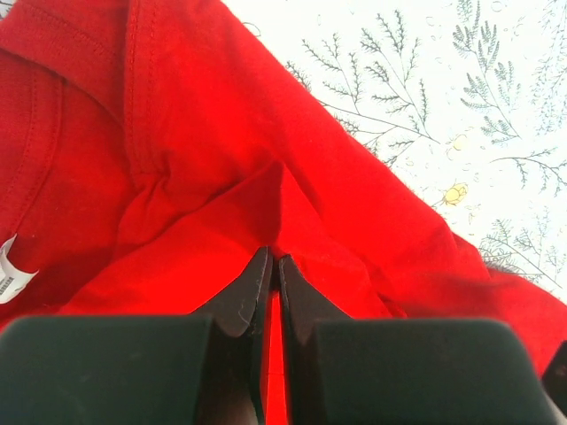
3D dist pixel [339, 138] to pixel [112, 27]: 114 millimeters
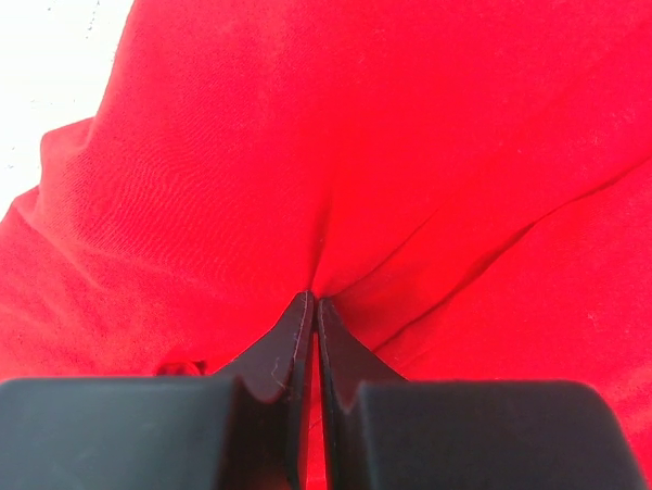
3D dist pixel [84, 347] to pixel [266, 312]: 91 millimeters
